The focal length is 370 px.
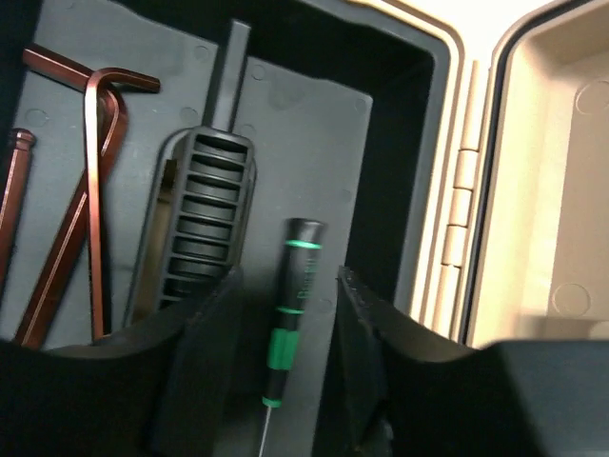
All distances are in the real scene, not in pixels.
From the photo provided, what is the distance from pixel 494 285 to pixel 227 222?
0.415 feet

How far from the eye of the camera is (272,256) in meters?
0.20

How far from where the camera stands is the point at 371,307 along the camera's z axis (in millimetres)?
102

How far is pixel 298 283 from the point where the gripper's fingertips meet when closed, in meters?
0.05

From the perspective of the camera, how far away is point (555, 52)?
0.582ft

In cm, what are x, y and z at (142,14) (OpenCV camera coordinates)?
(-7.9, -10.6, 17.9)

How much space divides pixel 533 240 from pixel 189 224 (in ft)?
0.53

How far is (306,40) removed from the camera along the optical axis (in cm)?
18.3

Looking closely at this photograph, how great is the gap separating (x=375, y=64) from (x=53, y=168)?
165mm

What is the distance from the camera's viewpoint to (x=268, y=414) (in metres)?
0.20

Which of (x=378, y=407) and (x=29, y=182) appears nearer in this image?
(x=378, y=407)

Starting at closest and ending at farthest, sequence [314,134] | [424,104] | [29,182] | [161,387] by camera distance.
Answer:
[161,387] → [29,182] → [424,104] → [314,134]

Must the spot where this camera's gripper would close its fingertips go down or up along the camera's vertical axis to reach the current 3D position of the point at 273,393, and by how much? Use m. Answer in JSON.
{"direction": "down", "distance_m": 0.070}

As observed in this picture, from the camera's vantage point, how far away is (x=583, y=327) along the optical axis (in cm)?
15.7

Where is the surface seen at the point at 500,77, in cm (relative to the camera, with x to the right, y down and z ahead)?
(9.8, -7.8, 18.4)

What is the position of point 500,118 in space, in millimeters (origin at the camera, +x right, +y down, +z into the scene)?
(96, -56, 180)

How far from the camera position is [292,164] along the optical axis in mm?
207

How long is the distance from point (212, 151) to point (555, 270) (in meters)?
0.17

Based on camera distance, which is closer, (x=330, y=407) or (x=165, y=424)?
(x=165, y=424)

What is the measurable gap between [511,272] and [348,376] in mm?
106

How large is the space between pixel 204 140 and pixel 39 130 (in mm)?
84

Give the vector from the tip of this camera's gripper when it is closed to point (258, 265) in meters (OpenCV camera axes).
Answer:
(-0.019, 0.000, 0.051)

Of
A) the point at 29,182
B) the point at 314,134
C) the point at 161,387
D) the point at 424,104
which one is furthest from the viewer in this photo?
the point at 314,134

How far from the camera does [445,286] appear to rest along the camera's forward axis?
181mm

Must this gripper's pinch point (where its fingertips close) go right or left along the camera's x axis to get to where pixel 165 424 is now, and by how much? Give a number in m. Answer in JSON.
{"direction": "left", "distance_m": 0.020}

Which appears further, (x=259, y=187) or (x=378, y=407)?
(x=259, y=187)

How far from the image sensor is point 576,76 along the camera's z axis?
7.16 inches
